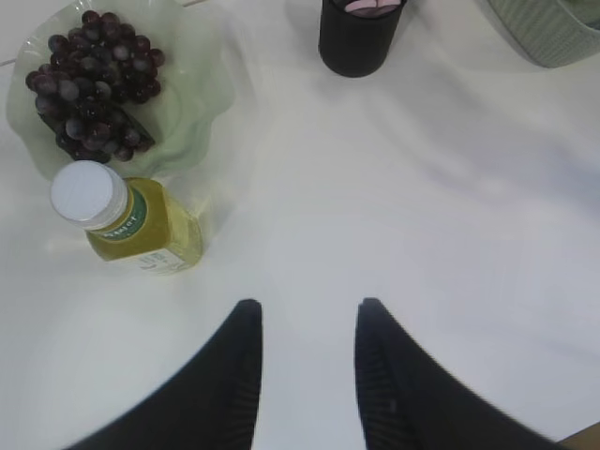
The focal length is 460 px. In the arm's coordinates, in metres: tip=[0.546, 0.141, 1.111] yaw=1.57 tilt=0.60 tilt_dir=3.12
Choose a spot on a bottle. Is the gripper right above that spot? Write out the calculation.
Bottle: at (134, 224)
Going straight down, the gripper lands at: (297, 323)
Error right in the picture: about -0.115 m
Error up in the picture: about 0.065 m
Picture right, in the arm's axes = (cos(yaw), sin(yaw)) = (cos(1.57), sin(1.57)) = (0.001, 1.000)
Picture up, in the arm's axes = (-sin(yaw), cos(yaw)) = (-1.000, 0.001)
Move = error right * picture right + error up * picture up = -0.115 * (0.001, 1.000) + 0.065 * (-1.000, 0.001) = (-0.065, -0.115) m
New position = tip + move = (0.546, 0.141) + (-0.065, -0.115) = (0.481, 0.026) m
Distance to move = sqrt((-0.065)^2 + (-0.115)^2) = 0.132 m
Lined up (within 0.02 m)? 0.132 >= 0.02, so no
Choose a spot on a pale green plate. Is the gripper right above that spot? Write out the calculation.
Pale green plate: at (178, 117)
Going straight down, the gripper lands at: (297, 323)
Error right in the picture: about -0.133 m
Error up in the picture: about 0.217 m
Picture right, in the arm's axes = (cos(yaw), sin(yaw)) = (cos(1.57), sin(1.57)) = (0.001, 1.000)
Picture up, in the arm's axes = (-sin(yaw), cos(yaw)) = (-1.000, 0.001)
Move = error right * picture right + error up * picture up = -0.133 * (0.001, 1.000) + 0.217 * (-1.000, 0.001) = (-0.217, -0.133) m
New position = tip + move = (0.546, 0.141) + (-0.217, -0.133) = (0.329, 0.008) m
Distance to move = sqrt((-0.217)^2 + (-0.133)^2) = 0.255 m
Lined up (within 0.02 m)? 0.255 >= 0.02, so no
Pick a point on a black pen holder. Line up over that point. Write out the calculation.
Black pen holder: at (354, 42)
Going straight down, the gripper lands at: (297, 323)
Error right in the picture: about 0.051 m
Error up in the picture: about 0.268 m
Picture right, in the arm's axes = (cos(yaw), sin(yaw)) = (cos(1.57), sin(1.57)) = (0.001, 1.000)
Picture up, in the arm's axes = (-sin(yaw), cos(yaw)) = (-1.000, 0.001)
Move = error right * picture right + error up * picture up = 0.051 * (0.001, 1.000) + 0.268 * (-1.000, 0.001) = (-0.268, 0.051) m
New position = tip + move = (0.546, 0.141) + (-0.268, 0.051) = (0.278, 0.192) m
Distance to move = sqrt((-0.268)^2 + 0.051^2) = 0.273 m
Lined up before moving (within 0.02 m)? 0.273 >= 0.02, so no
